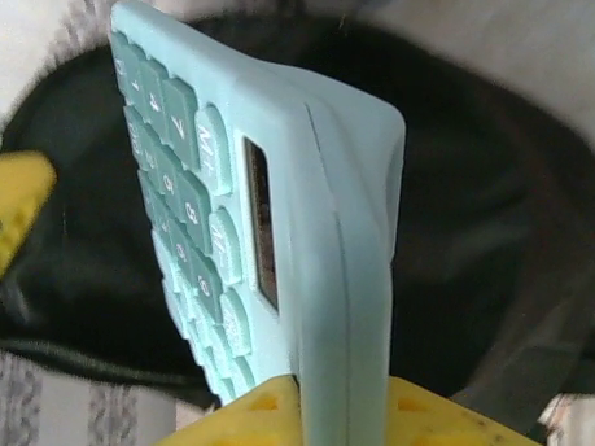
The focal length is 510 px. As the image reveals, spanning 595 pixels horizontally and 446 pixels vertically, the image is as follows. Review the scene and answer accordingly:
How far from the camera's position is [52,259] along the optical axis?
27.3cm

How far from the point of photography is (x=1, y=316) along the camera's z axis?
0.270 metres

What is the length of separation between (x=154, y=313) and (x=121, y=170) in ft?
0.254

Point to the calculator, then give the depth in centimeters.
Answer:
(302, 236), 5.9 centimeters

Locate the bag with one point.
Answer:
[495,224]

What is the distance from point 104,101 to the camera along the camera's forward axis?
27.0 centimetres

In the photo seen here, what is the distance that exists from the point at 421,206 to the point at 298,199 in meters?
0.276

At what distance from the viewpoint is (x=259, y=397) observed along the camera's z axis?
8.4 centimetres

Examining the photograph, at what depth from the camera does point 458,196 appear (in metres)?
0.317

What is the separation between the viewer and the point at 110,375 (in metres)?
0.273

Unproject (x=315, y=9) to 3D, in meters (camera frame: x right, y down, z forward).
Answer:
(0.021, -0.242, 0.574)

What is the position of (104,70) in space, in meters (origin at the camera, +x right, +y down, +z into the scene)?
(-0.099, -0.079, 0.270)

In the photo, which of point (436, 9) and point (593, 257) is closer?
point (593, 257)

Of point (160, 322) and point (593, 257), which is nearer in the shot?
point (593, 257)

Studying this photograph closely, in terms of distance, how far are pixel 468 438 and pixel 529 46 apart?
1.236 ft

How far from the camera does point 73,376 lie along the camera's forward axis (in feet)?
0.895

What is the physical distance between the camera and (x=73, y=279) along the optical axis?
0.274m

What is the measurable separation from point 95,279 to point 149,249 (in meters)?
0.032
